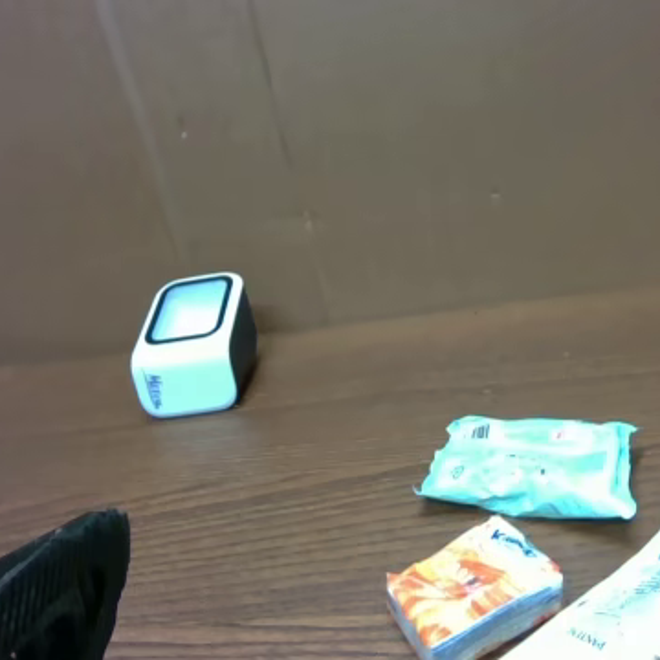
Which way should the orange tissue pack be pushed to move it toward the nearest side edge of the photo, left or right?
Answer:
right
If someone viewed this photo upside down, would the teal packet near column 530, row 464 look higher than the orange tissue pack to them?
Answer:
no
Is the orange tissue pack neither right of the centre nor in the exact middle of the photo?
Answer:
no
